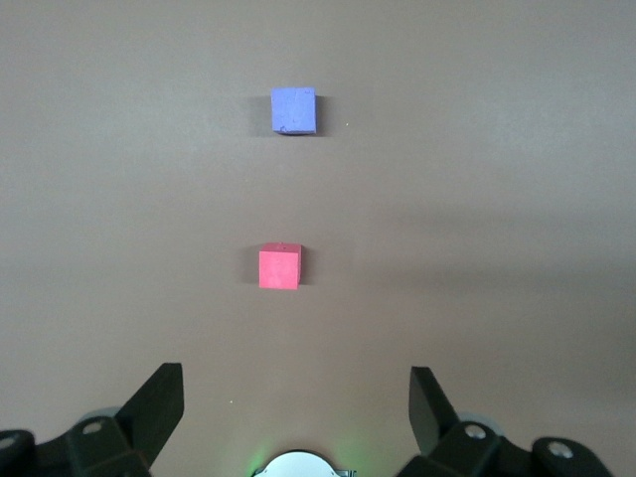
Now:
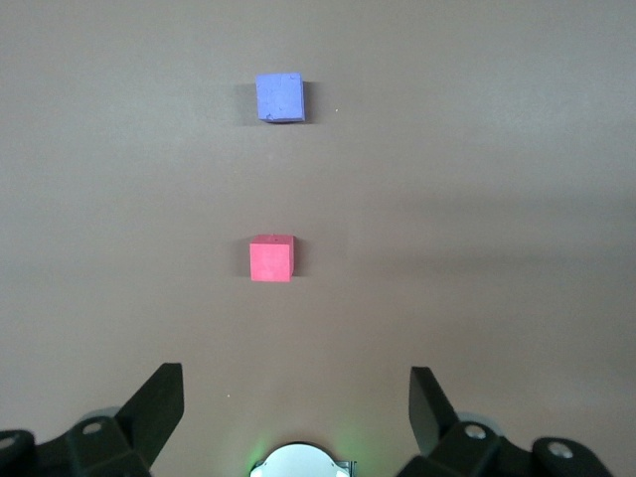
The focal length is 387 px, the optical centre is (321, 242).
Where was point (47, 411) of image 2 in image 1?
[48, 413]
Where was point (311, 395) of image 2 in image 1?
[313, 402]
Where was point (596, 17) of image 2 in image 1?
[597, 44]
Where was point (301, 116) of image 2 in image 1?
[313, 129]
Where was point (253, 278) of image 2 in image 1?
[261, 285]
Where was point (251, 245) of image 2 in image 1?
[260, 253]
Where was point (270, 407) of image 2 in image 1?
[272, 414]
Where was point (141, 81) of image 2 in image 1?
[158, 91]
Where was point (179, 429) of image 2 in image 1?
[180, 435]
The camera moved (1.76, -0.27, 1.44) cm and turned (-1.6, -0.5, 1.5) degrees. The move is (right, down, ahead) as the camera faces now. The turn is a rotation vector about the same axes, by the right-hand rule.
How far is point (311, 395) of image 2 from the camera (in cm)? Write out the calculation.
In image 1: (313, 402)
Lens distortion: small
Without the rotation = (313, 402) rotated by (1.6, 0.5, -1.5) degrees = (320, 390)
Disparity in x = 320 - 311 = 9 px, too small to triangulate
Estimated depth ≈ 70.0 cm
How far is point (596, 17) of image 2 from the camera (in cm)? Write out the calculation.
In image 1: (597, 44)
Lens distortion: small
Without the rotation = (597, 44) rotated by (1.6, 0.5, -1.5) degrees = (601, 21)
Disparity in x = 601 - 596 = 5 px, too small to triangulate
Estimated depth ≈ 54.5 cm
